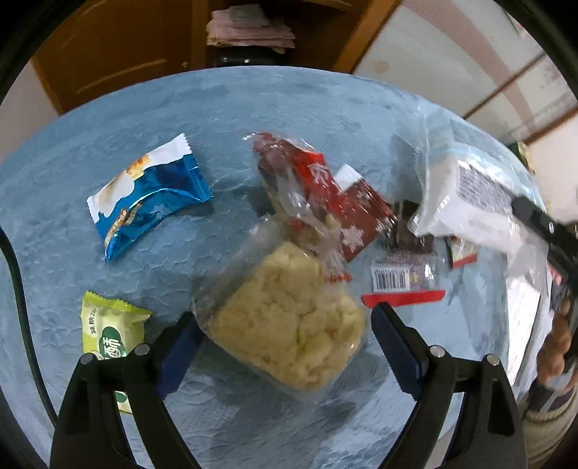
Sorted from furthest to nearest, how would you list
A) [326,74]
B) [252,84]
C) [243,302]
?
1. [326,74]
2. [252,84]
3. [243,302]

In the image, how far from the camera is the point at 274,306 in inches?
3.18

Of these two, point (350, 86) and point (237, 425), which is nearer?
point (237, 425)

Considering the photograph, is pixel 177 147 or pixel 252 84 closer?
pixel 177 147

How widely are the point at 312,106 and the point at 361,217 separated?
0.107 metres

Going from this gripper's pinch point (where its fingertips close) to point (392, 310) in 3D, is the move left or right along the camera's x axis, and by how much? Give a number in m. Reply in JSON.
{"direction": "right", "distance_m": 0.051}

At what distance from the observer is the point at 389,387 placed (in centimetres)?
12.6

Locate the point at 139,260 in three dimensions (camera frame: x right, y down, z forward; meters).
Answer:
(-0.083, 0.009, 0.105)

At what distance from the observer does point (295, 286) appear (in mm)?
84

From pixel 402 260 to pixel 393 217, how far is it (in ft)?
0.105

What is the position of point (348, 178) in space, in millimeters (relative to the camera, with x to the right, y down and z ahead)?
(41, -44, 138)

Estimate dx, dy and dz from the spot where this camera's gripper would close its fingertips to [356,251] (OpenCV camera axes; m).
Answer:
(0.043, -0.031, 0.002)

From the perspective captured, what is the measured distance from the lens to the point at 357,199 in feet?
0.440

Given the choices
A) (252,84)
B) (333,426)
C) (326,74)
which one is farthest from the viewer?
(326,74)

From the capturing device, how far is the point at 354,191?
13.5cm

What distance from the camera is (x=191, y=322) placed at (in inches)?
3.39

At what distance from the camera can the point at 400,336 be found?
0.250 ft

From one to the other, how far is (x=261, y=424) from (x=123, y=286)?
0.115m

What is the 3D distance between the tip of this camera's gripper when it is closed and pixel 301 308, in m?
0.049

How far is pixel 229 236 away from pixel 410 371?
0.361 feet

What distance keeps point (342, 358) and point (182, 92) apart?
210mm

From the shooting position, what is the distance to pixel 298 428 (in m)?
0.105

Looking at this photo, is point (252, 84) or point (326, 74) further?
point (326, 74)

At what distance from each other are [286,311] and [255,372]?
0.188 ft

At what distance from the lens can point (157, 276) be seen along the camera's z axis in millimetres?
107

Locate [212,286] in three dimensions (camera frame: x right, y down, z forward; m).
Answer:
(-0.040, 0.023, 0.114)

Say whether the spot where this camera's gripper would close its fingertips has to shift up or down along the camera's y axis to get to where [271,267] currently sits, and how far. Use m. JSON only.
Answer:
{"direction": "up", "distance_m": 0.026}
